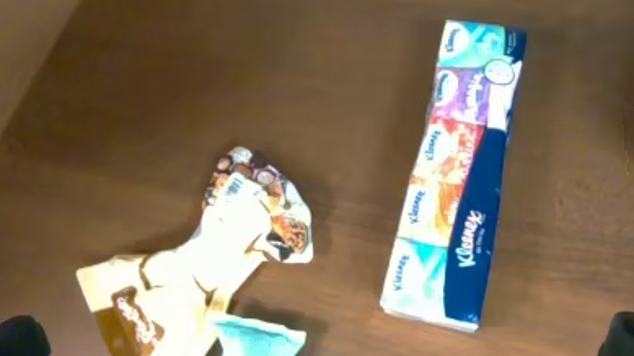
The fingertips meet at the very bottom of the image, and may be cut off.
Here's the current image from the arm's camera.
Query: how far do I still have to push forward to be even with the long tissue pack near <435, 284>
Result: Looking down the gripper's axis, the fingertips are behind the long tissue pack near <435, 284> by 24.1 cm.
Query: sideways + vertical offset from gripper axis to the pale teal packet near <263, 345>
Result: In the tool frame, pointing the fingers straight at the pale teal packet near <263, 345> calls for a shift of 6.7 cm left and 25.3 cm down.
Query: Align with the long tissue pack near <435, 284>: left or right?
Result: The long tissue pack near <435, 284> is positioned to the gripper's right.
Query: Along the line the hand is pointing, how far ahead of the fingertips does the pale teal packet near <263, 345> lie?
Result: The remaining forward travel before the fingers are even with the pale teal packet near <263, 345> is 24.8 cm.
